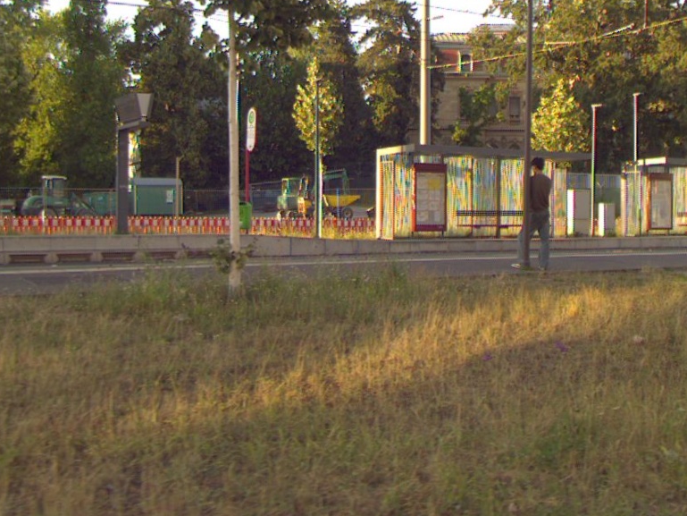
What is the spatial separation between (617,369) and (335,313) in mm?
2924

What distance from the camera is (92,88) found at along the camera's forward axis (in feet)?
204

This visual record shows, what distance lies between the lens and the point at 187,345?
7.37 meters

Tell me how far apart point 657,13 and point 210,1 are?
71334 mm

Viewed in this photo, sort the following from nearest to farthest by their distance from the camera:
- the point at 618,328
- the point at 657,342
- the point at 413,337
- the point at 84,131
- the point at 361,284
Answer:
the point at 413,337, the point at 657,342, the point at 618,328, the point at 361,284, the point at 84,131

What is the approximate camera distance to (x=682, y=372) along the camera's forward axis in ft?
23.8

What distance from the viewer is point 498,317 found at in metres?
9.42

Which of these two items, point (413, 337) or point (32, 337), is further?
point (413, 337)

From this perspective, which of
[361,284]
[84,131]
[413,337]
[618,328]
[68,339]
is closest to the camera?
[68,339]

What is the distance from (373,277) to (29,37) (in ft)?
201

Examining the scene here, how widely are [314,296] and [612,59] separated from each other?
67.6m

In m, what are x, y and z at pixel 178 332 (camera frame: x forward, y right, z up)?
(7.88, -1.49, -0.64)

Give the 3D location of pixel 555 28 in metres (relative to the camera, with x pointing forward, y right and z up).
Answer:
(72.12, 17.37, 18.23)

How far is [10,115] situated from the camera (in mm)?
22308

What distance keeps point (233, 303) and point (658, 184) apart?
92.8ft

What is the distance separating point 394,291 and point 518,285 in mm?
2159

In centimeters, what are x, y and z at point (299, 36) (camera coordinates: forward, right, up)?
(944, -49, 232)

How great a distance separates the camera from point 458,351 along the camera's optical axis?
25.4 ft

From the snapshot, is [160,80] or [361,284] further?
[160,80]

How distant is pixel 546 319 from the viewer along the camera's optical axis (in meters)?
9.31

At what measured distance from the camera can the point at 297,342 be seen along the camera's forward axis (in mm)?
7728

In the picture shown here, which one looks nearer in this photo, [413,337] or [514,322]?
[413,337]

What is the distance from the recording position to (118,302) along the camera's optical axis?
880cm
